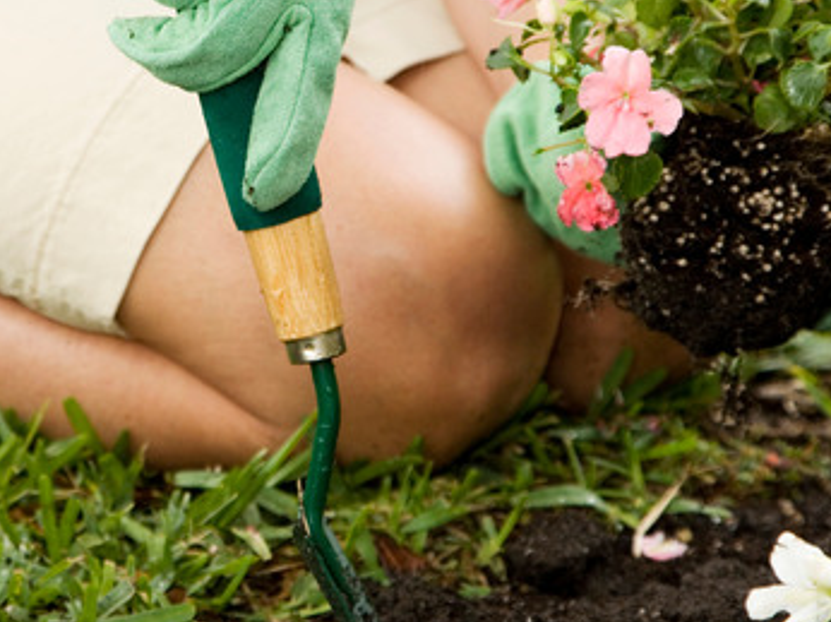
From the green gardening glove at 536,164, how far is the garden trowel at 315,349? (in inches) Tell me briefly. Somewhere around 7 in.
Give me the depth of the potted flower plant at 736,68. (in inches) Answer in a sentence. The camera is 40 in from the potted flower plant at 736,68.
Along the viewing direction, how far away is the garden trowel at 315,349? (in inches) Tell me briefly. 39 in, roughly.
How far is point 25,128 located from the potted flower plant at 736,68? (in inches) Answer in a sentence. That's roughly 12 in.
